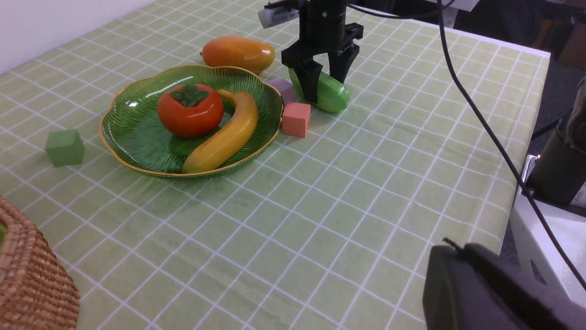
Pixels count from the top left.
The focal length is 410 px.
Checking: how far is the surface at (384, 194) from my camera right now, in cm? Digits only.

55

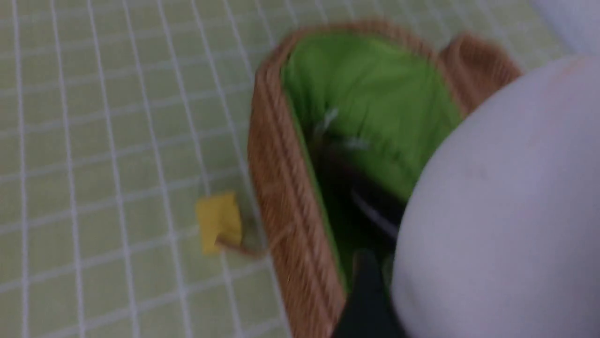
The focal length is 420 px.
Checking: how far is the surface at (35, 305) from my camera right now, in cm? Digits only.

35

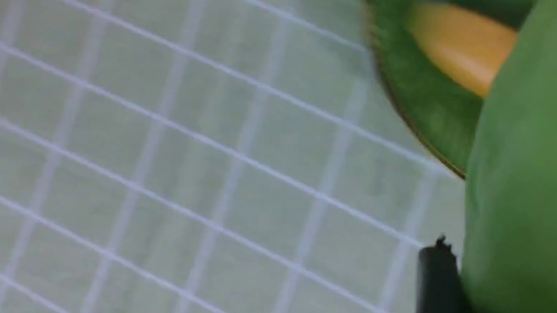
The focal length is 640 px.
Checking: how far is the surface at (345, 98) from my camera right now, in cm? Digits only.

35

